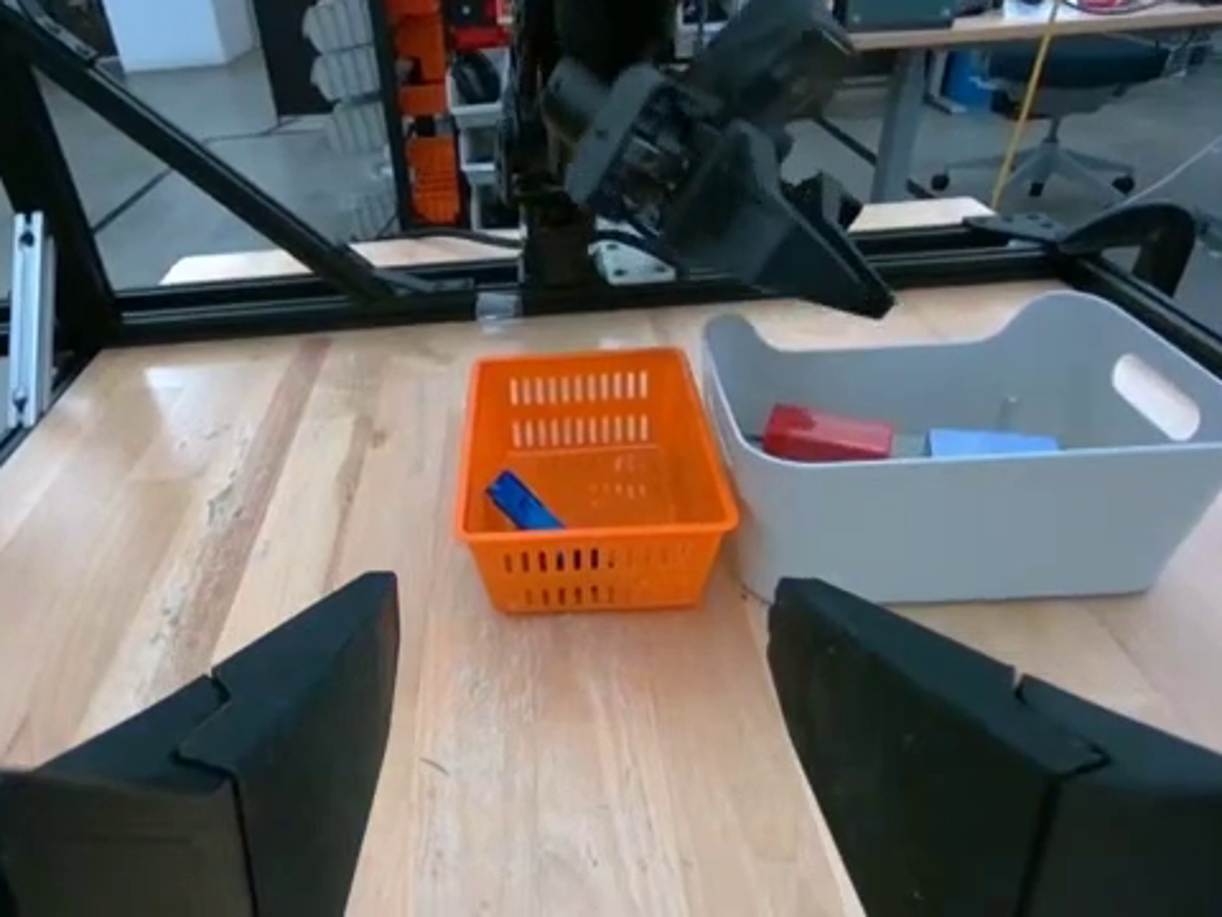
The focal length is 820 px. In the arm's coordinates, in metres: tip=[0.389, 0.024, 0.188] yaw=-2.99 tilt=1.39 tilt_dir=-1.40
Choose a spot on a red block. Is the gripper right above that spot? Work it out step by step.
Red block: pixel (831, 436)
Where the gripper would land: below the image
Offset right in the image ≈ 0.133 m
Offset up in the image ≈ 0.253 m
Image right, in the arm's axes = (cos(yaw), sin(yaw)) = (cos(-2.99), sin(-2.99)) = (-0.989, -0.151)
Image up, in the arm's axes = (-sin(yaw), cos(yaw)) = (0.151, -0.989)
Move = offset right * image right + offset up * image up = 0.133 * (-0.989, -0.151) + 0.253 * (0.151, -0.989) = (-0.093, -0.270) m
Target = tip + move = (0.389, 0.024) + (-0.093, -0.270) = (0.296, -0.246) m
Distance to move = sqrt((-0.093)^2 + (-0.270)^2) = 0.286 m
Lined up (within 0.02 m)? 0.286 >= 0.02, so no
